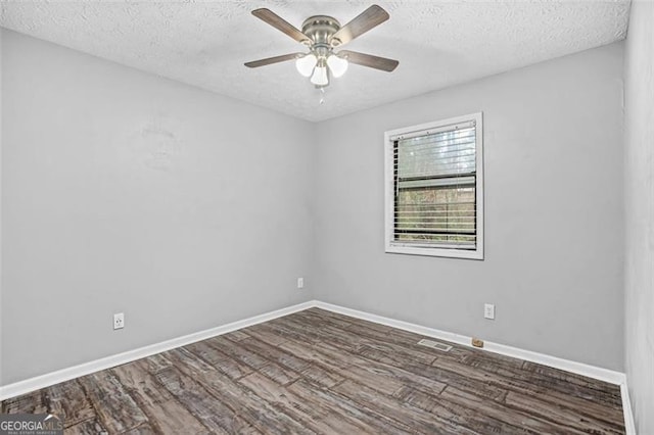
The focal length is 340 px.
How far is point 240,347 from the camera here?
3193 millimetres

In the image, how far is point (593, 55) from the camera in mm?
2588

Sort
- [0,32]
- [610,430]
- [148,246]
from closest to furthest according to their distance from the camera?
[610,430], [0,32], [148,246]

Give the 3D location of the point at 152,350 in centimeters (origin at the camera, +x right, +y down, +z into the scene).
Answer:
(-154, 118, 304)

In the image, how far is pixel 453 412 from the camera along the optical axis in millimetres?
2162

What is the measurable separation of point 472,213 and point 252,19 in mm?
2471

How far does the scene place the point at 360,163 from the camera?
413 cm

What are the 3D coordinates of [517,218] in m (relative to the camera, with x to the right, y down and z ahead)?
(1.63, 0.00, 2.95)

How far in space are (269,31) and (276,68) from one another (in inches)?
24.6

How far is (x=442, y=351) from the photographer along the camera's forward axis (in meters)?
3.07

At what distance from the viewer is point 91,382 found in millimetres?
2516

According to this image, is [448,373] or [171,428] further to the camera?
[448,373]

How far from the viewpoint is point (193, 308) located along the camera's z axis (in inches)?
133

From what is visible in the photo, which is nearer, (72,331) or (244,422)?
(244,422)

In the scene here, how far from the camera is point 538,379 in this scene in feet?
8.35

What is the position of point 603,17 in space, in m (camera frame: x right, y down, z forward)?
(1.76, -1.27, 2.19)

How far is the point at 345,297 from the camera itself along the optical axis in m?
4.24

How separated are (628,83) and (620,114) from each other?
0.40 metres

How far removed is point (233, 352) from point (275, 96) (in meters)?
2.57

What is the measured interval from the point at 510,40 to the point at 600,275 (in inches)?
72.9

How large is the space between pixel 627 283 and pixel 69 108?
13.5 feet

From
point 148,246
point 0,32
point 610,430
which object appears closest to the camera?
point 610,430
